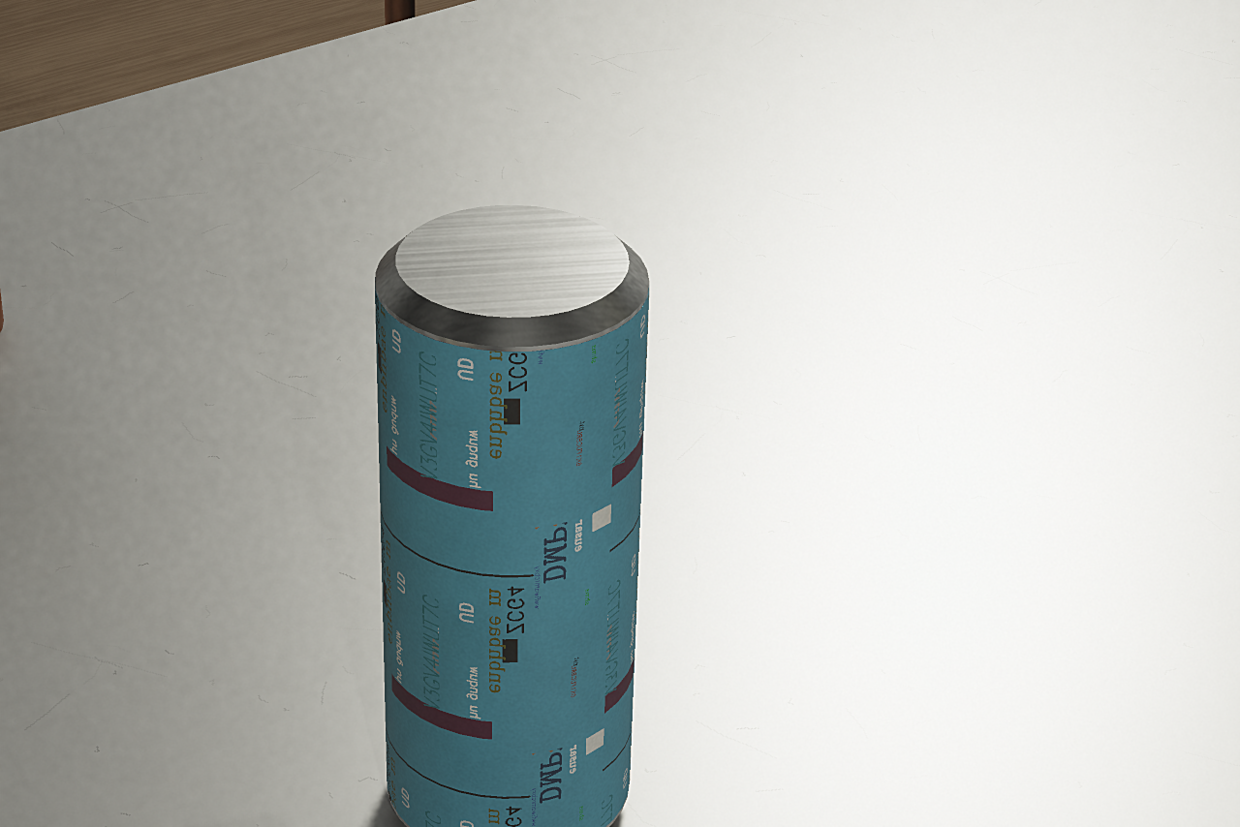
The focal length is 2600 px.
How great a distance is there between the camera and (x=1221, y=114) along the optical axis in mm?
879

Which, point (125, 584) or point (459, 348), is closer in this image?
point (459, 348)

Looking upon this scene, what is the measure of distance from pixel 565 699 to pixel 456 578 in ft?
0.123

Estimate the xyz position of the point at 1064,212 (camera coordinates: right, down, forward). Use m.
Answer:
(0.139, -0.063, 0.815)

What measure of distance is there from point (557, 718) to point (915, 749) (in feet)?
0.330

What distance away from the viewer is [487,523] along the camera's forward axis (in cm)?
50.1

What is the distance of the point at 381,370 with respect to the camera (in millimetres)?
503

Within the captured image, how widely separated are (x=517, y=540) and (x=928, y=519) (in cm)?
19.2

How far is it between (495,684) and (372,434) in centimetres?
18.4

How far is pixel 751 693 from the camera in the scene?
23.78 inches

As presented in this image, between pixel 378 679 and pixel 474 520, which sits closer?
pixel 474 520

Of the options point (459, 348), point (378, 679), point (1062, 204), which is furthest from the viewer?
point (1062, 204)

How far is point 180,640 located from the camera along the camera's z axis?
0.615 metres

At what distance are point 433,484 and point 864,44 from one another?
0.460 m

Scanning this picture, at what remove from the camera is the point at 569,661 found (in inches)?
20.57

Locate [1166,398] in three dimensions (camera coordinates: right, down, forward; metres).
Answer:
(0.152, -0.004, 0.721)

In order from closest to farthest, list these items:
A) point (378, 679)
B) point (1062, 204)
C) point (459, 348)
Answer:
point (459, 348)
point (378, 679)
point (1062, 204)

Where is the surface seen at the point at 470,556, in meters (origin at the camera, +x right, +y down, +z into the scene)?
(-0.029, 0.028, 0.506)

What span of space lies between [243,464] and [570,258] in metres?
0.204

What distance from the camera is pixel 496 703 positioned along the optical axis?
524mm

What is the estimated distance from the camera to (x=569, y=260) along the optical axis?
500 mm

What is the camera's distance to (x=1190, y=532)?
0.666 m

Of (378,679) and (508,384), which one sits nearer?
(508,384)
